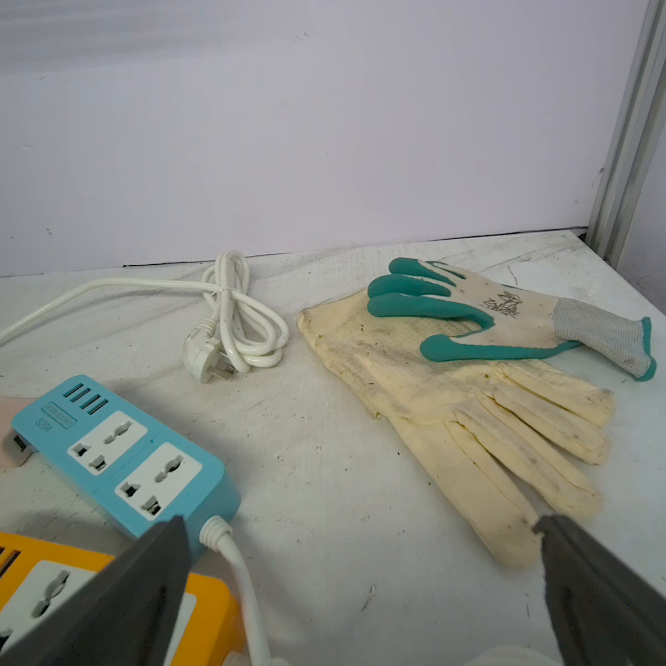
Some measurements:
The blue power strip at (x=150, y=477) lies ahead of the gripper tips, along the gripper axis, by 8.6 cm.
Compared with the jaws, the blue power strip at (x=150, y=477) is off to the left.
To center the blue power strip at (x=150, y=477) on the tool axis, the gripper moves 11.5 cm left and 7.3 cm down.
